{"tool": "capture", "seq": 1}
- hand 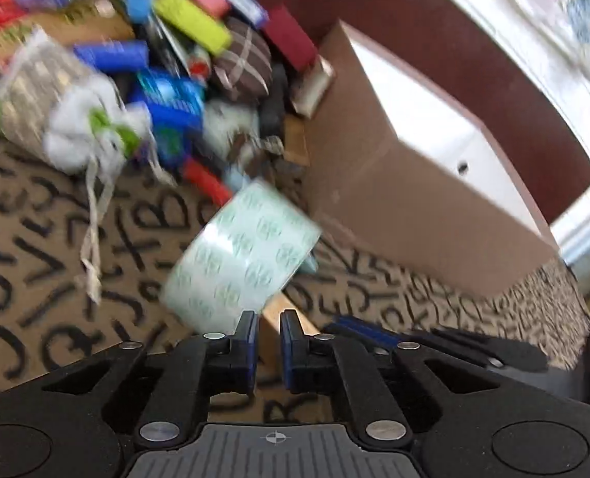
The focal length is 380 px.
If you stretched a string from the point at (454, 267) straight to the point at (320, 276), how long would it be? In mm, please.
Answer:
171
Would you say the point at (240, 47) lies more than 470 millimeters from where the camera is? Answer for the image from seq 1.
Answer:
No
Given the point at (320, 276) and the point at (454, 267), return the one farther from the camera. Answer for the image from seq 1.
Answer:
point at (454, 267)
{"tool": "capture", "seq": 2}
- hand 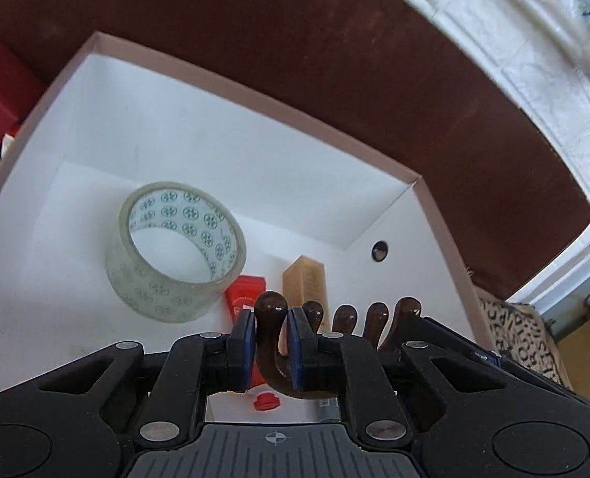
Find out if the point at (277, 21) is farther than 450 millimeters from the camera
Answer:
No
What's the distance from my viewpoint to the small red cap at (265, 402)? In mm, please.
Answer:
244
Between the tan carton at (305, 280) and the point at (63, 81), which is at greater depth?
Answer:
tan carton at (305, 280)
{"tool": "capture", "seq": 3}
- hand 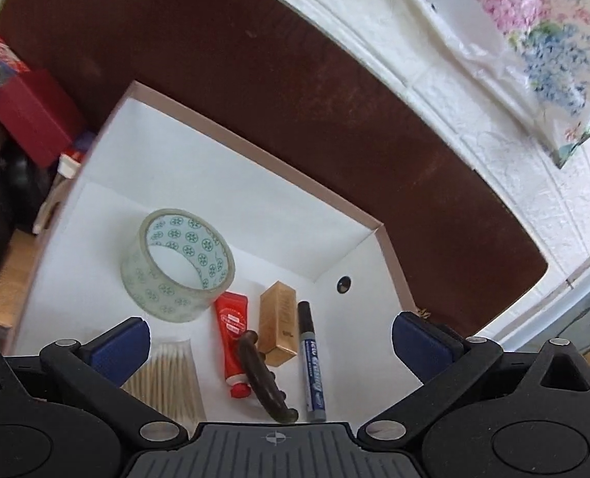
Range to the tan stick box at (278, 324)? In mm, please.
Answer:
352
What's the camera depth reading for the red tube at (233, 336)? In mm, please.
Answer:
333
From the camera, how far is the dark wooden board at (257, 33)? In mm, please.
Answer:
282
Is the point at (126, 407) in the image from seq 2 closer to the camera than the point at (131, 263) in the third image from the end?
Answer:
Yes
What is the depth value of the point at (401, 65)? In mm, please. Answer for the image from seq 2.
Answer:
274
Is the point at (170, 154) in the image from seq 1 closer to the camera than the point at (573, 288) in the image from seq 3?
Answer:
Yes
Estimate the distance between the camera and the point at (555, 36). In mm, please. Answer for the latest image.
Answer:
285
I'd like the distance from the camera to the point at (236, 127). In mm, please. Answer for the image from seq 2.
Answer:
281
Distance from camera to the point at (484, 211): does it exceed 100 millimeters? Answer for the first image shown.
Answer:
Yes
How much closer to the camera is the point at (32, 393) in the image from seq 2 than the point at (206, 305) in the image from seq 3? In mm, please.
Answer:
250
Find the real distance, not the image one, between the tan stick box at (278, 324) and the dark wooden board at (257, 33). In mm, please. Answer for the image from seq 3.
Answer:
258
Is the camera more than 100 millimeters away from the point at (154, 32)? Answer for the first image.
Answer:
Yes
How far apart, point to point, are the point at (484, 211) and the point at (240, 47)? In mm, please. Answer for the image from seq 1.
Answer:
266
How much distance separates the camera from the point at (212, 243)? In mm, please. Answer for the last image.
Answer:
348
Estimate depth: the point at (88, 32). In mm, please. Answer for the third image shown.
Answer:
247
